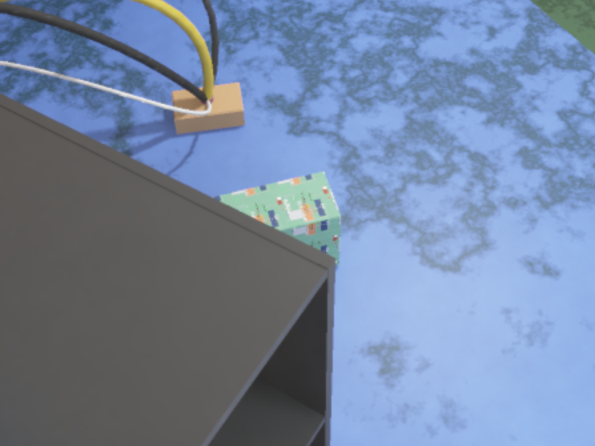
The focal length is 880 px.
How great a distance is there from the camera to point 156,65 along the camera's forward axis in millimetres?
998

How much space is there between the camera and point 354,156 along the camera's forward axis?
42.72 inches

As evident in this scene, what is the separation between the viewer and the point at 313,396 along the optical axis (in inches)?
25.25

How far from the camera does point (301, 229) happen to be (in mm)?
916

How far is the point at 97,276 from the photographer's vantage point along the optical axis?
0.495 meters

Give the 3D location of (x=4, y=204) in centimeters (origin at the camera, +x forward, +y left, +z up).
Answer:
(52.7, 17.9, 1.2)

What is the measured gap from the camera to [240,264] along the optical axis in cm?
49.8

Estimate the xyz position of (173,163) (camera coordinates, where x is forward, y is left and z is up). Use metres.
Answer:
(1.085, 0.154, 0.074)

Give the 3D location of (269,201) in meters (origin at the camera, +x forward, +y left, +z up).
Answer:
(0.929, 0.030, 0.022)

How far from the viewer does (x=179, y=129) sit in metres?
1.105

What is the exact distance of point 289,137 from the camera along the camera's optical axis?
43.52 inches

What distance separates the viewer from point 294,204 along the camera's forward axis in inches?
36.45
